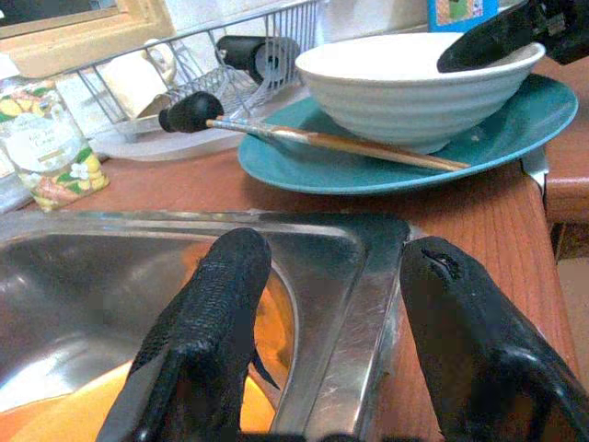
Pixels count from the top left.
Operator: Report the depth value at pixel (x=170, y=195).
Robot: 35.3 centimeters
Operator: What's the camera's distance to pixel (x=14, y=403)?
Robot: 35.1 centimeters
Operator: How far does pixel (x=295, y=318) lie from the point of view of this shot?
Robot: 17.8 centimeters
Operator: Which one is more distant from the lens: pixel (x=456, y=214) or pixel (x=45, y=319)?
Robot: Pixel (x=45, y=319)
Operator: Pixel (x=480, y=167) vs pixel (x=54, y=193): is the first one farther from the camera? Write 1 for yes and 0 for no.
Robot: 0
